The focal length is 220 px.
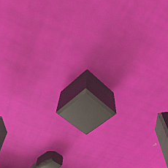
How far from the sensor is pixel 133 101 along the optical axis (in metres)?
0.138

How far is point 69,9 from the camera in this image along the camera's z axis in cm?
10.9

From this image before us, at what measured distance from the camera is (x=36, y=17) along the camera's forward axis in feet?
0.367

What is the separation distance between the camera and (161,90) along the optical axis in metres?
0.133

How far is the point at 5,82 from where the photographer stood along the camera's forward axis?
135 millimetres

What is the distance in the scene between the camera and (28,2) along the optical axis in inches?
4.24

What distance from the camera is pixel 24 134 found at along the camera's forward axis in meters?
0.159
